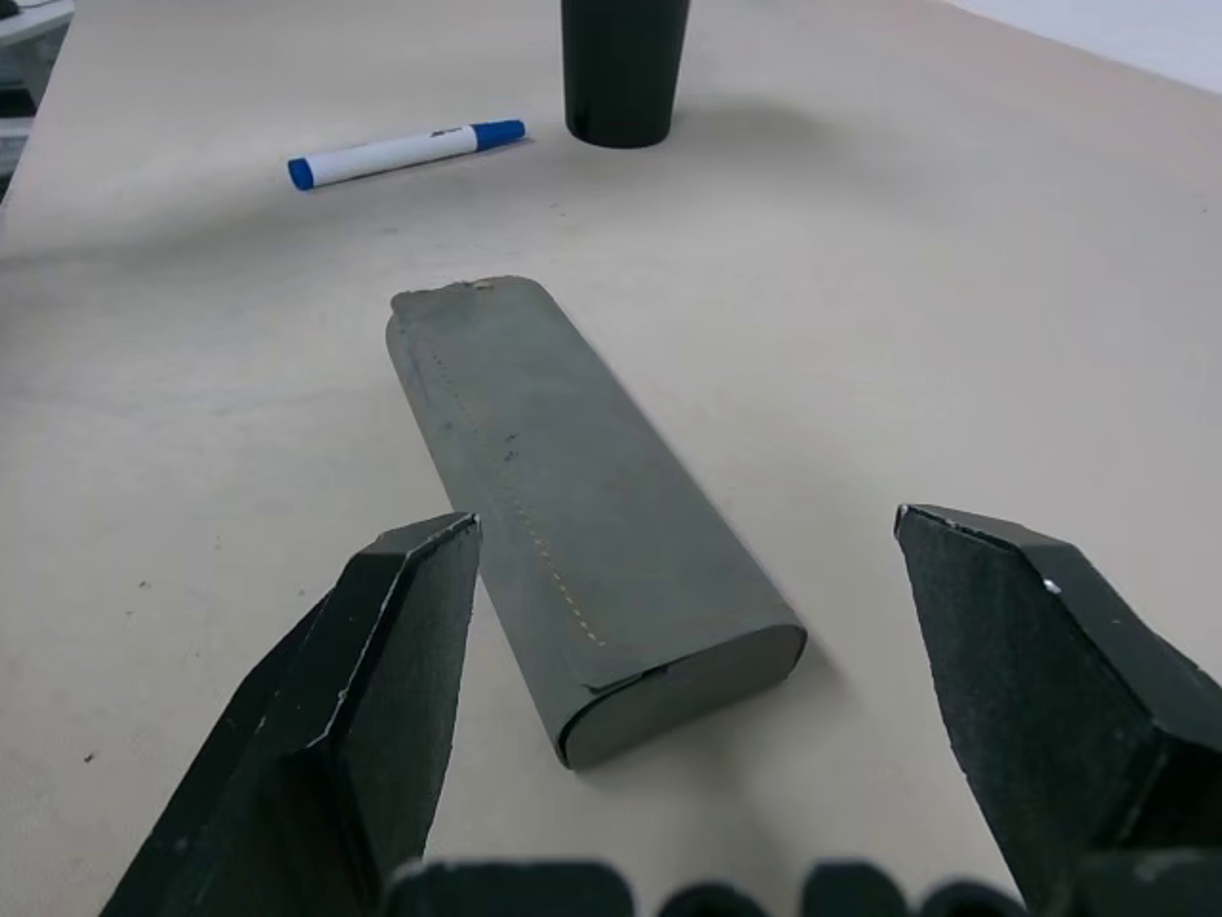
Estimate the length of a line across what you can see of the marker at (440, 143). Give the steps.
True size ≈ 11.4 cm
Opposite edges: (291, 176), (524, 125)
Size in the image = √((524 − 291)² + (176 − 125)²) = 239 px
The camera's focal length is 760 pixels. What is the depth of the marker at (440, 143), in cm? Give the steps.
Depth = focal length × true size / size in the image = 760 × 11.4 / 239 = 36.3 cm
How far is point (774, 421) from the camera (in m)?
0.229
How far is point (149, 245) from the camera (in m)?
0.293
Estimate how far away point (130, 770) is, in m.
0.147
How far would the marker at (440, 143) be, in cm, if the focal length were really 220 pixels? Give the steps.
Depth = focal length × true size / size in the image = 220 × 11.4 / 239 = 10.5 cm
